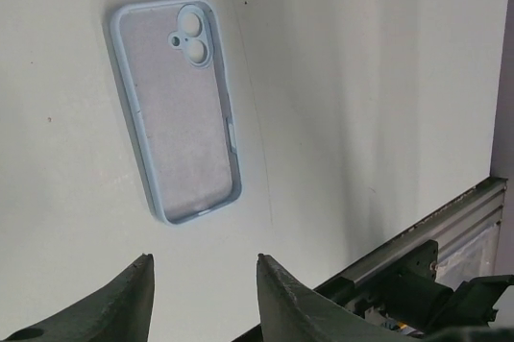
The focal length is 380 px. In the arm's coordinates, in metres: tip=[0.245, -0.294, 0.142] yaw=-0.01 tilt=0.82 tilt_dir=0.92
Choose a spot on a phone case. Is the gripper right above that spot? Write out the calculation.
Phone case: at (173, 76)
Where the gripper would land: (100, 198)
Gap right in the picture ~ 0.056 m
Gap up in the picture ~ 0.081 m
Picture right, in the arm's axes = (cos(yaw), sin(yaw)) = (cos(-0.01), sin(-0.01)) = (1.000, -0.010)
Picture up, in the arm's axes = (-sin(yaw), cos(yaw)) = (0.010, 1.000)
Move = gap right * picture right + gap up * picture up = 0.056 * (1.000, -0.010) + 0.081 * (0.010, 1.000) = (0.057, 0.080) m
New position = tip + move = (0.245, -0.294) + (0.057, 0.080) = (0.302, -0.214) m
Length of the move = sqrt(0.057**2 + 0.080**2) = 0.098 m
Lined up (within 0.02 m)? 0.098 >= 0.02, so no
